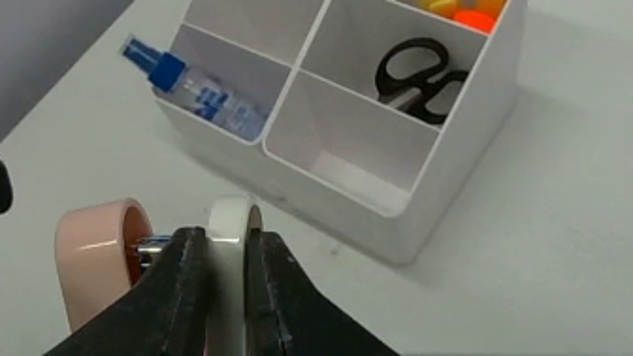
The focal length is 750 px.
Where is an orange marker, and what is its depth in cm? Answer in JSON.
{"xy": [477, 19], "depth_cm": 39.6}
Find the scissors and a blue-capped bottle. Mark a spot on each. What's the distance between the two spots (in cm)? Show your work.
Scissors: pixel (409, 95), depth ~ 43.8 cm
Blue-capped bottle: pixel (187, 85), depth ~ 47.9 cm
Difference in the image plane ~ 13.3 cm
Depth difference = 47.9 - 43.8 = 4.1 cm
Distance = sqrt(difference in the image plane**2 + depth difference**2) = sqrt(13.3**2 + 4.1**2) = 13.9 cm
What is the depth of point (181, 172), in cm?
53.3
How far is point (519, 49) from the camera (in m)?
0.43
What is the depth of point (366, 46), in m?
0.45
